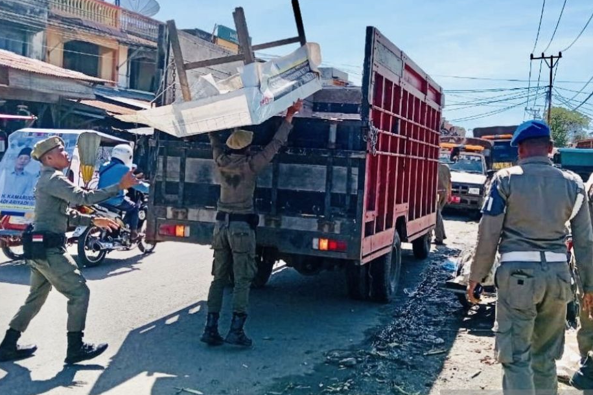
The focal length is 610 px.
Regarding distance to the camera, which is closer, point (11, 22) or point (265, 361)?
point (265, 361)

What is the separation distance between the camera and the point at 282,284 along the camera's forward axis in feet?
27.3

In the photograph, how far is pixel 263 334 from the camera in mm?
5997

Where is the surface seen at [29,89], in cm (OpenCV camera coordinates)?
(-672, -274, 1568)

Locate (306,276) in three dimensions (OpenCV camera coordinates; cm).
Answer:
(15, 112, 870)

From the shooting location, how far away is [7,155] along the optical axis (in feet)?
32.0

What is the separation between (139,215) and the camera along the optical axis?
10.2 meters

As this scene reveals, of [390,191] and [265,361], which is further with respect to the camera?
[390,191]

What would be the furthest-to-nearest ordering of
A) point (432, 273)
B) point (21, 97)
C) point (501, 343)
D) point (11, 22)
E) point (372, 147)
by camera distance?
point (11, 22)
point (21, 97)
point (432, 273)
point (372, 147)
point (501, 343)

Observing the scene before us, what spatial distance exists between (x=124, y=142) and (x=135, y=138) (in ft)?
33.5

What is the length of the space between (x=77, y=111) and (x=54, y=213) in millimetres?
14297

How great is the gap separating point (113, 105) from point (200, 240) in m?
14.1

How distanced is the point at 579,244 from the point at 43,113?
55.3 ft

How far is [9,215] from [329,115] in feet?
17.0

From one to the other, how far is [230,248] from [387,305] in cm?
260

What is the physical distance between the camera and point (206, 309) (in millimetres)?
6878

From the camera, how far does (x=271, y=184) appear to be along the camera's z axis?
20.5 feet

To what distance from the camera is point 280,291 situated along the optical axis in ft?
25.9

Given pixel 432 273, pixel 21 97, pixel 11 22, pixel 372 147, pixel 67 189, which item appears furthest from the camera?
pixel 11 22

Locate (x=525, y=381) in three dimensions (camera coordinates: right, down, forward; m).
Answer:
(1.35, 1.08, 3.55)

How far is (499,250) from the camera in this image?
12.5ft

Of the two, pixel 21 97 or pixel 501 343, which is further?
pixel 21 97

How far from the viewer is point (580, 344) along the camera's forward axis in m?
4.79
